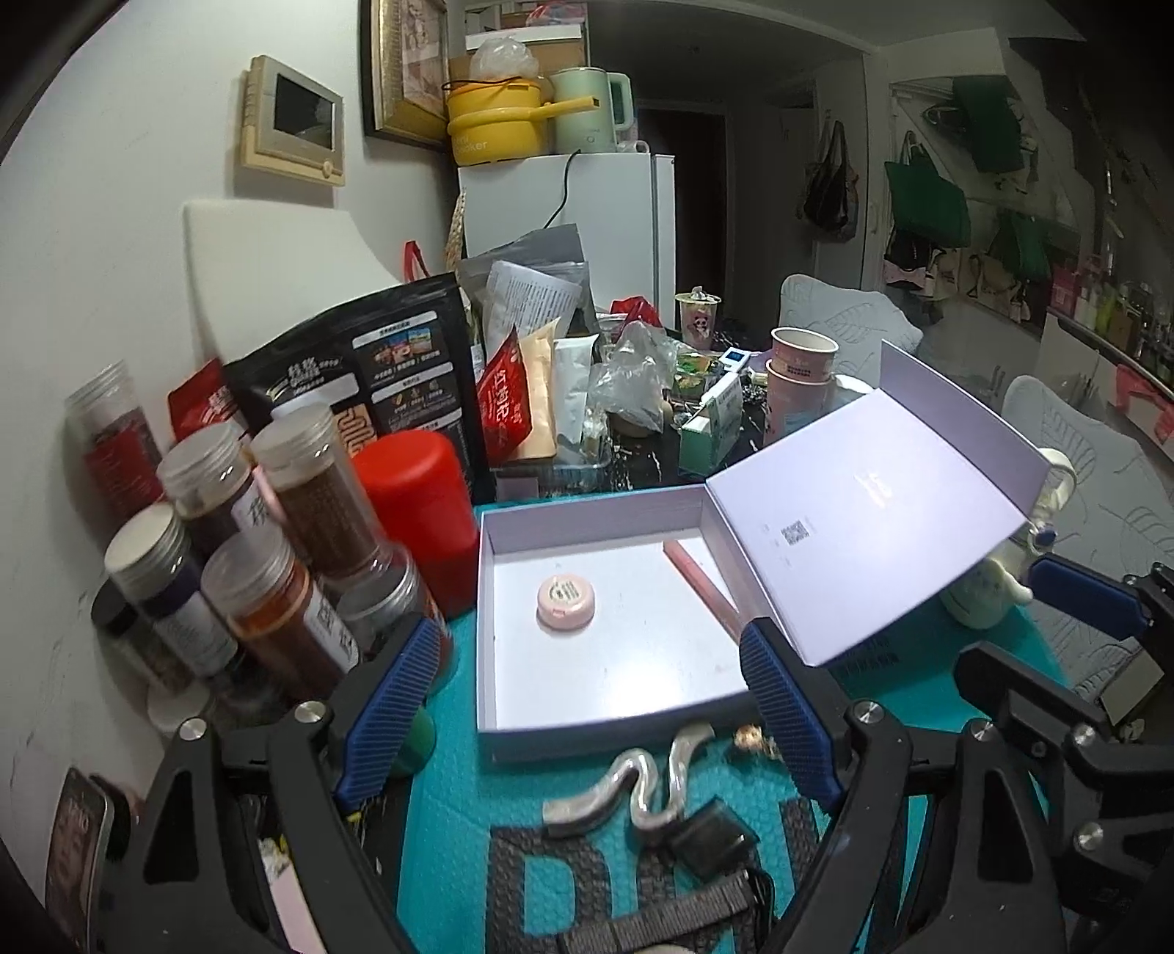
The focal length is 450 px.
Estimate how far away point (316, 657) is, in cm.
21.2
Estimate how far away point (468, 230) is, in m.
0.911
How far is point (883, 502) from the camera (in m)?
0.313
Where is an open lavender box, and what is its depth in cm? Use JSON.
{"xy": [588, 518], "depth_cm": 44.3}
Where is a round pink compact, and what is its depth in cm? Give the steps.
Pixel: (566, 602)
Edges: (537, 603), (595, 603)
Size in the image = 595 - 537 = 58 px
Actual size ≈ 4.9 cm
Depth = focal length × actual size / size in the image = 450 × 4.9 / 58 = 38.0 cm
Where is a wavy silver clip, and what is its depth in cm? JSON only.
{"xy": [639, 786], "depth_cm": 23.7}
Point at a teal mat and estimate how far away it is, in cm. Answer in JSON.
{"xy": [456, 800], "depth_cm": 25.8}
